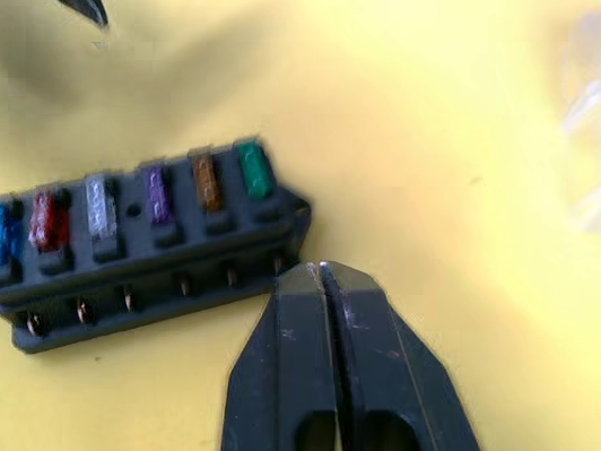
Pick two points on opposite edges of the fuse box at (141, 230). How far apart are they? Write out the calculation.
Actual size ≈ 4.7 cm
Edges: (128, 172), (163, 319)
Size in the image = sqrt((163 - 128)^2 + (319 - 172)^2) = 151 px
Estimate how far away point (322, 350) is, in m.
0.06
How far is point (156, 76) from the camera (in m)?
0.18
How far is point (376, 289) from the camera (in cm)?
7.7
